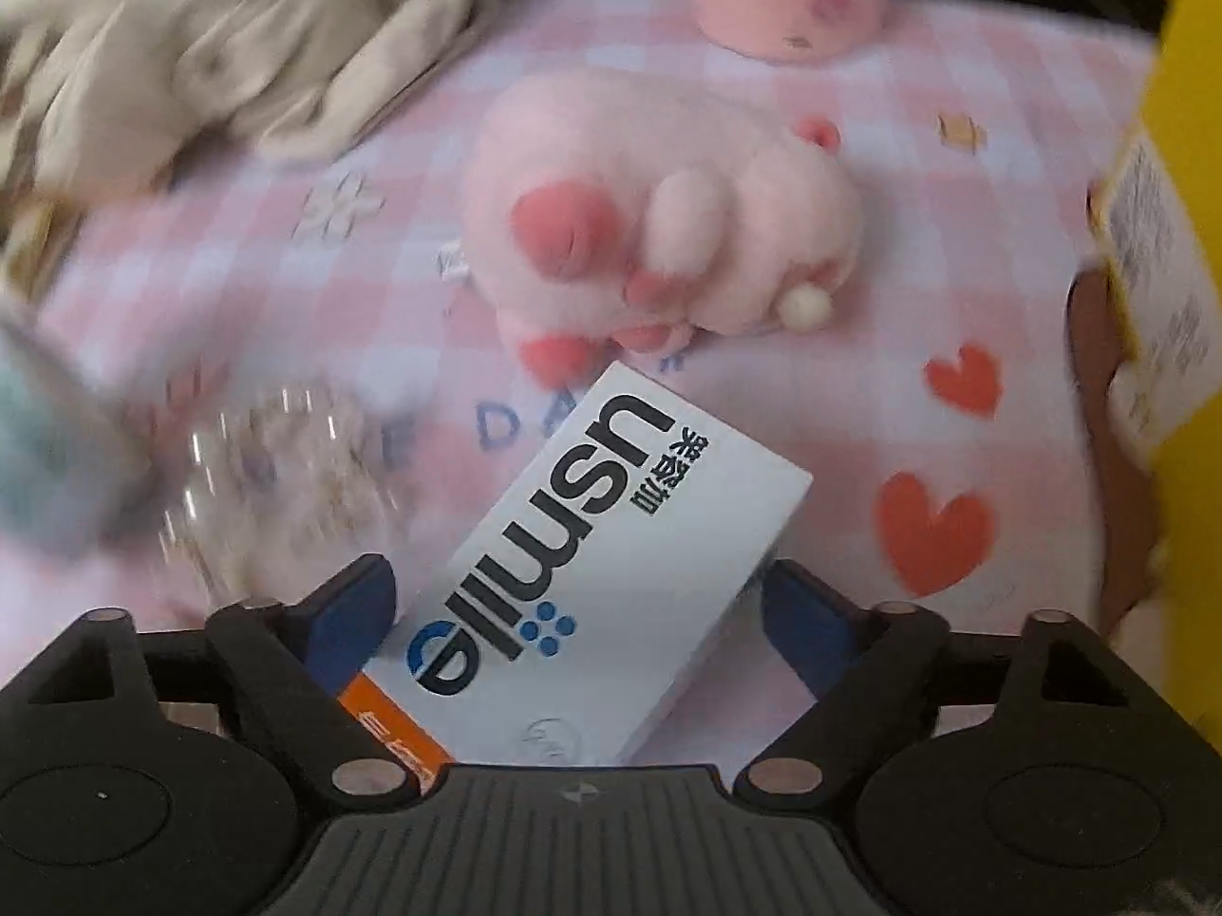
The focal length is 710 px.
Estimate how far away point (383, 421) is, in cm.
21.1
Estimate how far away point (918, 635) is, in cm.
8.3
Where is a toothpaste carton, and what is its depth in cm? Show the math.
Position in the image: (580, 607)
Edges: (480, 522), (685, 684)
Span in pixels = √((685 - 480)² + (684 - 522)²) = 261 px
Actual span ≈ 4.7 cm
Distance = focal length × actual span / span in pixels = 710 × 4.7 / 261 = 12.8 cm
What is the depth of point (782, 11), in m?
0.236
